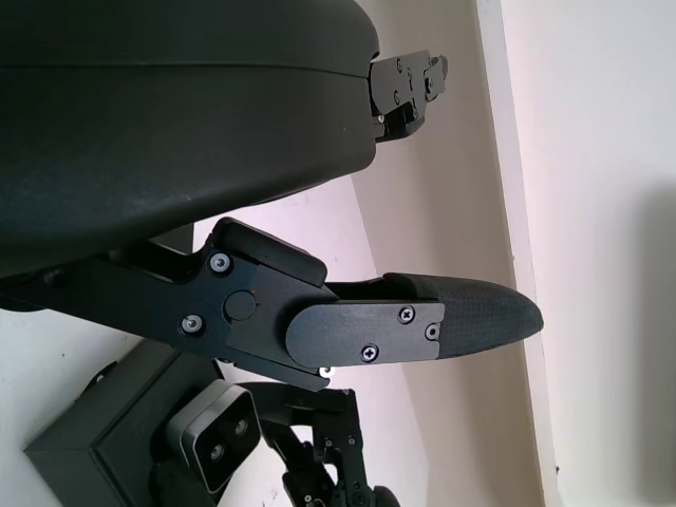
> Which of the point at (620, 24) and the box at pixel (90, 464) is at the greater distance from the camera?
the point at (620, 24)
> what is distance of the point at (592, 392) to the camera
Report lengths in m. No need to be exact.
about 0.75 m
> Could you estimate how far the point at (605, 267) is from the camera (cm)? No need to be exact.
about 65 cm
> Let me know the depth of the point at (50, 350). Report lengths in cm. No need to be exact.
about 19 cm
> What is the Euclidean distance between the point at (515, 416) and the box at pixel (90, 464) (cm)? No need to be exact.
about 78 cm
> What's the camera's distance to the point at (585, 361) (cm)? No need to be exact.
about 73 cm
